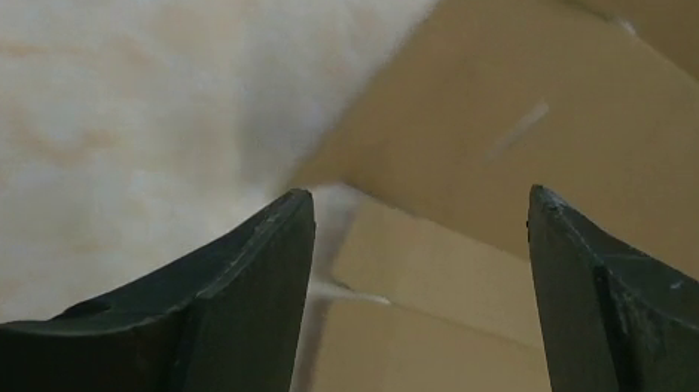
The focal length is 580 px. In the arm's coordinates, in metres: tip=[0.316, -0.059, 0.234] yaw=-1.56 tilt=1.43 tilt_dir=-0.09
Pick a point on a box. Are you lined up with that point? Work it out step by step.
Box: at (643, 89)
Where the gripper would land if lowered vertically: (185, 330)
Offset right in the picture ≈ 0.171 m
Offset up in the picture ≈ 0.119 m
Picture right, in the arm's axes = (cos(yaw), sin(yaw)) = (cos(-1.56), sin(-1.56)) = (0.011, -1.000)
Picture up, in the arm's axes = (-sin(yaw), cos(yaw)) = (1.000, 0.011)
Move = offset right × picture right + offset up × picture up = 0.171 × (0.011, -1.000) + 0.119 × (1.000, 0.011) = (0.121, -0.170) m
Goal = tip + move = (0.316, -0.059) + (0.121, -0.170) = (0.437, -0.229) m
Distance to move = √(0.121² + (-0.170)²) = 0.209 m
Lined up (within 0.02 m)? 0.209 ≥ 0.02, so no
